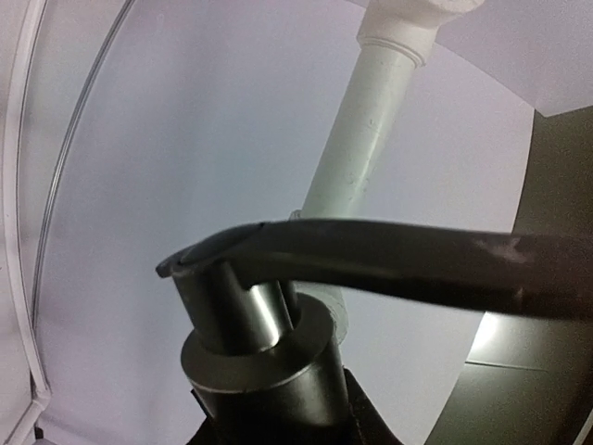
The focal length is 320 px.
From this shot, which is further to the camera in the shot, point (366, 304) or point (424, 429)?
point (424, 429)

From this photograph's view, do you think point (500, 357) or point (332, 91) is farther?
point (500, 357)

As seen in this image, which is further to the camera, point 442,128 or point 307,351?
point 442,128

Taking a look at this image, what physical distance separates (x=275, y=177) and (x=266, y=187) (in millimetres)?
23

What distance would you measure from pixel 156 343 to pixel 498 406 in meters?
0.92

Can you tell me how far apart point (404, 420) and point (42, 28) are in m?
0.98

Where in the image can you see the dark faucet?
(389, 255)

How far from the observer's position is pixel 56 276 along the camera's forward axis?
1.603 ft

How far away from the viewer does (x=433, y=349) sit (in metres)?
0.61

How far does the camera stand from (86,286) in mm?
498

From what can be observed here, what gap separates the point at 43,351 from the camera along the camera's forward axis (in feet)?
1.61

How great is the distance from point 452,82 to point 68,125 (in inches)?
29.20

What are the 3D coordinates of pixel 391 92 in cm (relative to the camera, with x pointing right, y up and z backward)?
(4.3, 5.6, -12.3)

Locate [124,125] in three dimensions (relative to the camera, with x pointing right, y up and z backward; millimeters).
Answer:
(-289, 171, -491)

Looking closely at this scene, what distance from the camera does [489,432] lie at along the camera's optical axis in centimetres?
69.4

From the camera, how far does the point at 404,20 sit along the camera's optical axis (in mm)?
108

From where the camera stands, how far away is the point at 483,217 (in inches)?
23.53

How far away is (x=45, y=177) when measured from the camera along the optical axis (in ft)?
1.36
